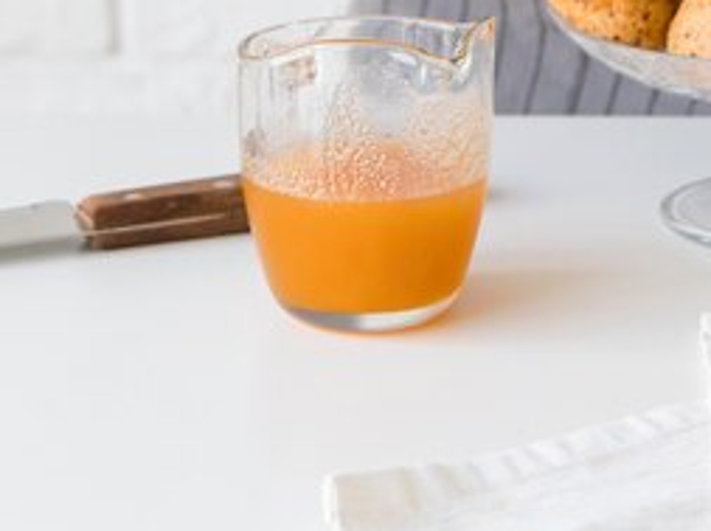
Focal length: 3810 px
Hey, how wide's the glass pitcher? I'd put it at 0.3 ft.
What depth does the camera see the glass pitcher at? I'd estimate 4.9 ft.
